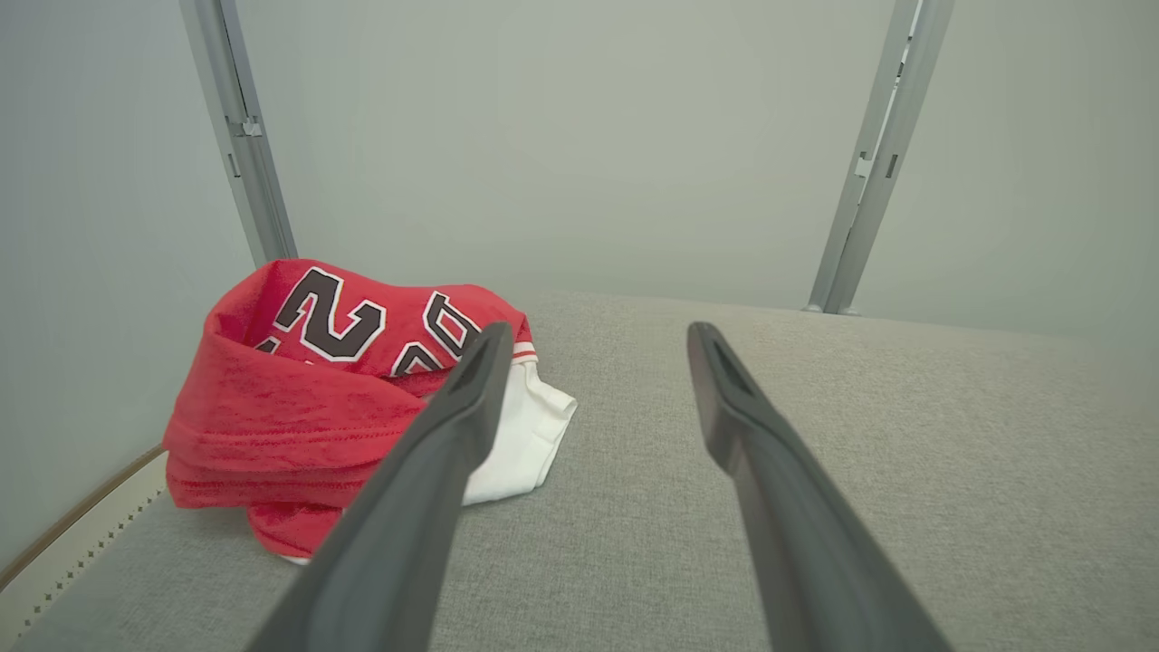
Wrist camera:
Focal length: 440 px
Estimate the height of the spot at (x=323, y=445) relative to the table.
64 millimetres

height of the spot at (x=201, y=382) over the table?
91 millimetres

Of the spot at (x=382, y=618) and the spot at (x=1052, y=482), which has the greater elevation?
the spot at (x=382, y=618)

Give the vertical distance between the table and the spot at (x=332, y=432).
68 millimetres

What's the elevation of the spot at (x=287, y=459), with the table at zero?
62 millimetres

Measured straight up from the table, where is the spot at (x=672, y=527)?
0 millimetres

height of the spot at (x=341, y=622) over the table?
167 millimetres

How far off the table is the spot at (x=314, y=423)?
73 millimetres

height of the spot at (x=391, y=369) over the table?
70 millimetres

